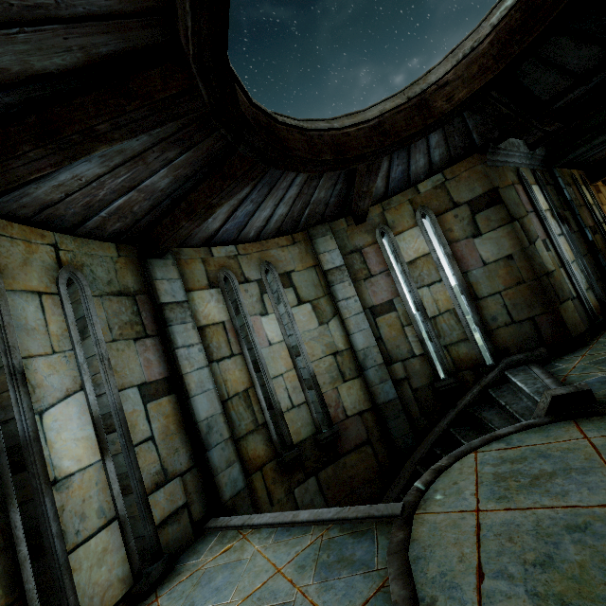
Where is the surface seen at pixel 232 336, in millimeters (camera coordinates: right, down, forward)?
(-1260, 600, 5410)

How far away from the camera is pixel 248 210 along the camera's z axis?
493 cm

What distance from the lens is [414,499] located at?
2.97 metres

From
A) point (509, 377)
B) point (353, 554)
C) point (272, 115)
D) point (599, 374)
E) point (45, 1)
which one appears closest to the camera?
point (45, 1)

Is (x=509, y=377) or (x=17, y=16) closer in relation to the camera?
(x=17, y=16)

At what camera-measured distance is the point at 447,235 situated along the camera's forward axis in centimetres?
627

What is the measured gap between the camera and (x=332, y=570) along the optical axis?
2.50 metres

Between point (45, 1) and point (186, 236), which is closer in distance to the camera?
point (45, 1)

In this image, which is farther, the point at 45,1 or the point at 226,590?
the point at 226,590

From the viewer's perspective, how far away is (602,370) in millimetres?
4301

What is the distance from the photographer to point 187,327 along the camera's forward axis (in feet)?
15.6

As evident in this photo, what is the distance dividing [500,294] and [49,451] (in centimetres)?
710

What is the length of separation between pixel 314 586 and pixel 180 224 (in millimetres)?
4129

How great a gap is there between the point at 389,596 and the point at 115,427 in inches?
124

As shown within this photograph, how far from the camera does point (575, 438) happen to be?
302cm

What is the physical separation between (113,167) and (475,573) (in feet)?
14.9

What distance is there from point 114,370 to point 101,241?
1.84m

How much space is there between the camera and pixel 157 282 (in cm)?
463

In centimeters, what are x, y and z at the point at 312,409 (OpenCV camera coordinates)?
(19, 203, 576)

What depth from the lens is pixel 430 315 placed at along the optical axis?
6.36m

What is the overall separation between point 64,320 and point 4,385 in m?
0.90

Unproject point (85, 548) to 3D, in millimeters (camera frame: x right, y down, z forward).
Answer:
(-2000, 2262, 2789)

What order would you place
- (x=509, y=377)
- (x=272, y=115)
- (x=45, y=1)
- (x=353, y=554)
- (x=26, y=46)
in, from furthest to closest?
(x=509, y=377), (x=272, y=115), (x=353, y=554), (x=26, y=46), (x=45, y=1)
